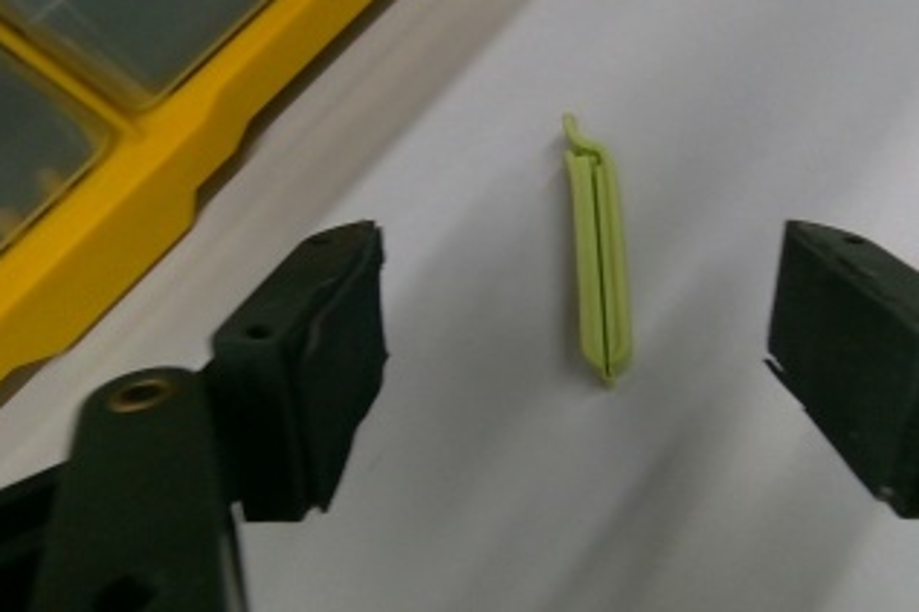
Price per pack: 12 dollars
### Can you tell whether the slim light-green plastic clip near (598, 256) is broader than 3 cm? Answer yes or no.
no

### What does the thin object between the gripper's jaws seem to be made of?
It seems to be made of plastic.

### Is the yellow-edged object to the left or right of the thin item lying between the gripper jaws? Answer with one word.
Left

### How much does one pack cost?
One pack costs 12 dollars.

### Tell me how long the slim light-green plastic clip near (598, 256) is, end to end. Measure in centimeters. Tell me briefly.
That's around 5.9 cm.

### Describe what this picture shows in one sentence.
A slim light-green clip lies on a pale surface between two dark gripper jaws, with part of a yellow-framed case in the upper left corner.

